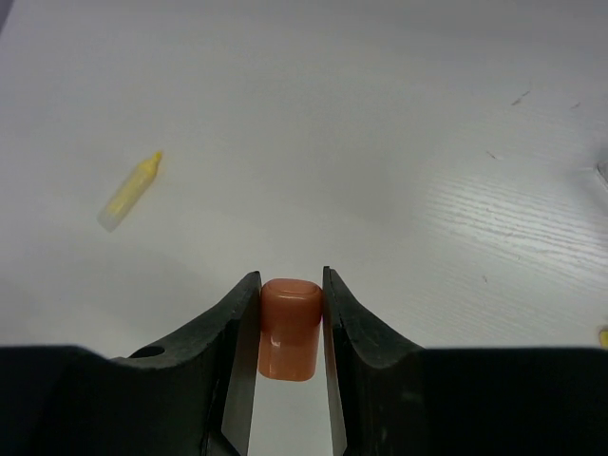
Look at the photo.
**Question:** Compute the depth of the yellow marker @ (129, 193) in camera coordinates.
**Answer:** 0.414 m

**Question:** What's the spatial distance between the yellow marker @ (129, 193) and the small orange cap @ (290, 328)?
**Answer:** 0.342 m

**Question:** For this image, determine the depth of the small orange cap @ (290, 328).
**Answer:** 0.139 m

**Question:** Is the spot at (276, 316) in excess of 0.22 m from the lens? Return a boolean.
**Answer:** false

**Question:** How far does the spot at (60, 43) lie from the point of view of this shot?
**Answer:** 0.478 m

